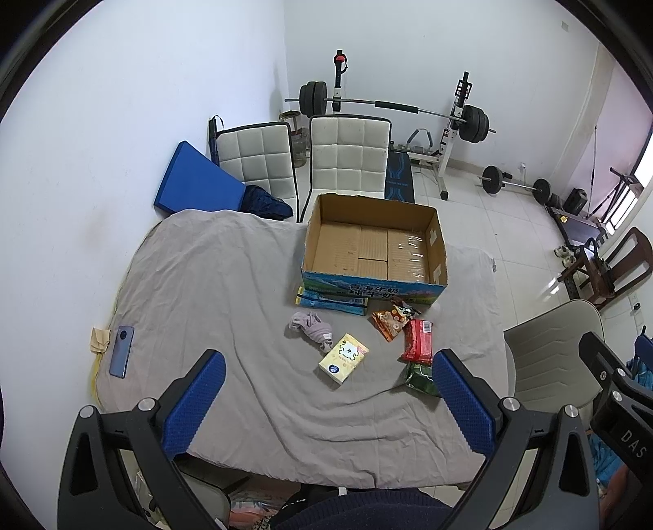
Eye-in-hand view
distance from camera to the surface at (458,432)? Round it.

16 in

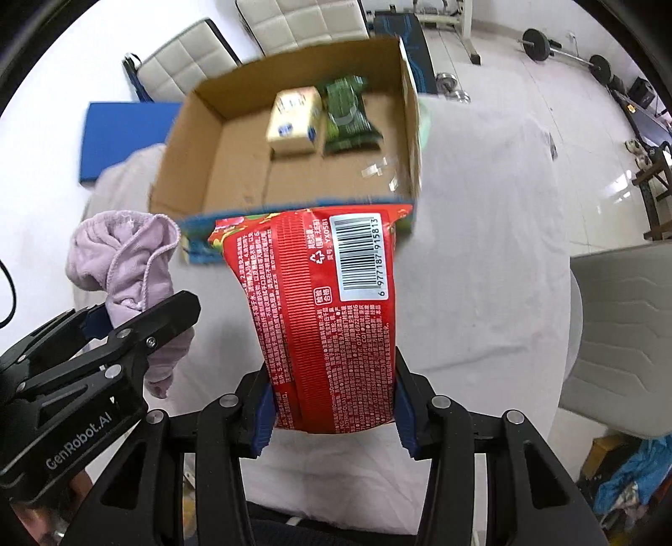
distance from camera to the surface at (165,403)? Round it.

13 in

